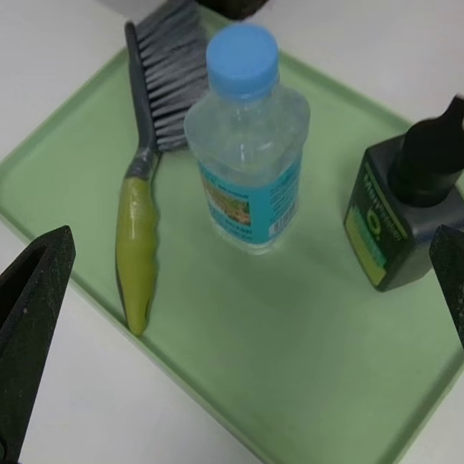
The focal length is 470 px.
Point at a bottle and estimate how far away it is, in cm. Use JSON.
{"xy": [246, 122], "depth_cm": 22.8}
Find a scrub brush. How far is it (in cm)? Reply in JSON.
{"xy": [167, 41], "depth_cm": 37.8}
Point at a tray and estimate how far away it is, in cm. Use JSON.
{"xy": [319, 360], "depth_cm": 32.1}
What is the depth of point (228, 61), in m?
0.206
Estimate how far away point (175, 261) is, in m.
0.361
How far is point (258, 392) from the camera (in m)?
0.319
